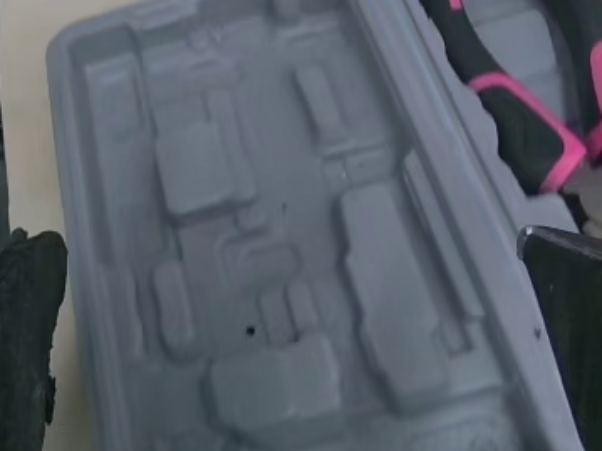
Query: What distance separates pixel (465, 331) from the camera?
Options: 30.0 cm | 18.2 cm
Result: 18.2 cm
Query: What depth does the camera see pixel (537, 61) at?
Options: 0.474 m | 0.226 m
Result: 0.226 m
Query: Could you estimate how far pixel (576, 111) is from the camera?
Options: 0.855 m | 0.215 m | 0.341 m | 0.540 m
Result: 0.215 m
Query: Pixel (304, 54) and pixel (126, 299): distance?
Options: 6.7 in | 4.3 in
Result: 4.3 in
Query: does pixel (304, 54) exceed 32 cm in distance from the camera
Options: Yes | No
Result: No
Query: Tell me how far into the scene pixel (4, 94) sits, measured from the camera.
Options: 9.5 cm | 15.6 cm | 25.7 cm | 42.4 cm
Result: 25.7 cm
